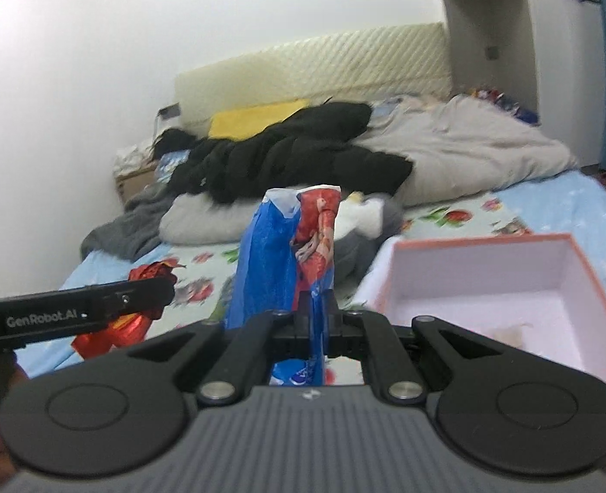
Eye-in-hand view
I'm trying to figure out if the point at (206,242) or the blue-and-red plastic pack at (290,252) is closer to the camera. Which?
That's the blue-and-red plastic pack at (290,252).
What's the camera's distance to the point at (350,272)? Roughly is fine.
Approximately 24 inches.
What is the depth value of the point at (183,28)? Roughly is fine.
Close to 66 inches.
